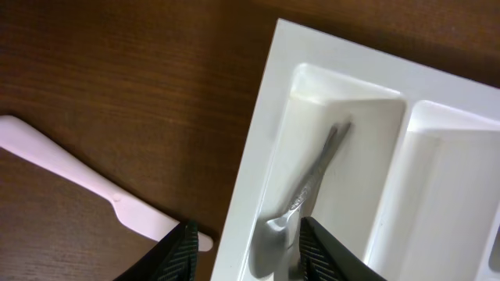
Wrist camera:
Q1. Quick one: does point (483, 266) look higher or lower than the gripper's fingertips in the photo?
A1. lower

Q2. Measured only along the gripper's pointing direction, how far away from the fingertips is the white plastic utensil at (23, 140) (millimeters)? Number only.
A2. 86

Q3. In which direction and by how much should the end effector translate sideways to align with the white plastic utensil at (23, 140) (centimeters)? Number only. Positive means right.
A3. -15.8

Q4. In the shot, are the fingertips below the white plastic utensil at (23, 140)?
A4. yes

